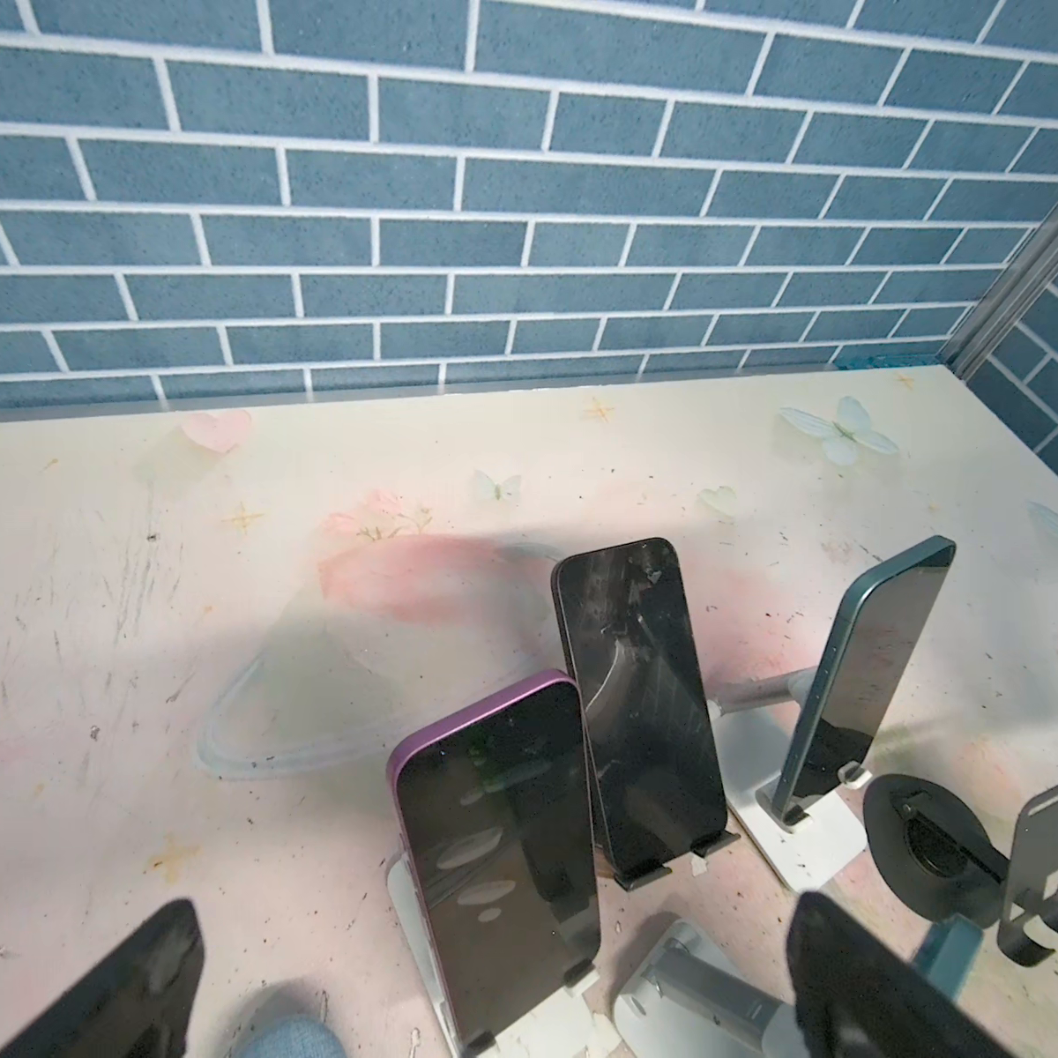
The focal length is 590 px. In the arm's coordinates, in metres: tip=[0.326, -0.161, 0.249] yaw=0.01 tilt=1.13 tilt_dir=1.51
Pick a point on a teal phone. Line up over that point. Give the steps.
Teal phone: at (874, 633)
Going straight down, the gripper lands at: (405, 1024)
Gap right in the image ≈ 0.188 m
Gap up in the image ≈ 0.124 m
Image right, in the arm's axes = (cos(yaw), sin(yaw)) = (cos(0.01), sin(0.01)) = (1.000, 0.010)
Image up, in the arm's axes = (-sin(yaw), cos(yaw)) = (-0.010, 1.000)
Move = gap right × image right + gap up × image up = 0.188 × (1.000, 0.010) + 0.124 × (-0.010, 1.000) = (0.187, 0.126) m
Goal = tip + move = (0.326, -0.161) + (0.187, 0.126) = (0.513, -0.035) m
Distance to move = √(0.187² + 0.126²) = 0.225 m
Lined up already (within 0.02 m)? 0.225 ≥ 0.02, so no
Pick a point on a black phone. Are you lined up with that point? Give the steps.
Black phone: at (621, 604)
Going straight down, the gripper lands at: (405, 1024)
Gap right in the image ≈ 0.088 m
Gap up in the image ≈ 0.152 m
Image right, in the arm's axes = (cos(yaw), sin(yaw)) = (cos(0.01), sin(0.01)) = (1.000, 0.010)
Image up, in the arm's axes = (-sin(yaw), cos(yaw)) = (-0.010, 1.000)
Move = gap right × image right + gap up × image up = 0.088 × (1.000, 0.010) + 0.152 × (-0.010, 1.000) = (0.086, 0.153) m
Goal = tip + move = (0.326, -0.161) + (0.086, 0.153) = (0.412, -0.008) m
Distance to move = √(0.086² + 0.153²) = 0.176 m
Lined up (within 0.02 m)? 0.176 ≥ 0.02, so no
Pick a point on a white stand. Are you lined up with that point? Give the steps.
White stand: at (808, 853)
Going straight down, the gripper lands at: (405, 1024)
Gap right in the image ≈ 0.230 m
Gap up in the image ≈ 0.076 m
Image right, in the arm's axes = (cos(yaw), sin(yaw)) = (cos(0.01), sin(0.01)) = (1.000, 0.010)
Image up, in the arm's axes = (-sin(yaw), cos(yaw)) = (-0.010, 1.000)
Move = gap right × image right + gap up × image up = 0.230 × (1.000, 0.010) + 0.076 × (-0.010, 1.000) = (0.229, 0.078) m
Goal = tip + move = (0.326, -0.161) + (0.229, 0.078) = (0.555, -0.083) m
Distance to move = √(0.229² + 0.078²) = 0.242 m
Lined up (within 0.02 m)? 0.242 ≥ 0.02, so no
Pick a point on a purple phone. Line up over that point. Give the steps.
Purple phone: at (491, 773)
Going straight down, the gripper lands at: (405, 1024)
Gap right in the image ≈ 0.016 m
Gap up in the image ≈ 0.056 m
Image right, in the arm's axes = (cos(yaw), sin(yaw)) = (cos(0.01), sin(0.01)) = (1.000, 0.010)
Image up, in the arm's axes = (-sin(yaw), cos(yaw)) = (-0.010, 1.000)
Move = gap right × image right + gap up × image up = 0.016 × (1.000, 0.010) + 0.056 × (-0.010, 1.000) = (0.015, 0.056) m
Goal = tip + move = (0.326, -0.161) + (0.015, 0.056) = (0.341, -0.105) m
Distance to move = √(0.015² + 0.056²) = 0.058 m
Lined up already (within 0.02 m)? 0.058 ≥ 0.02, so no
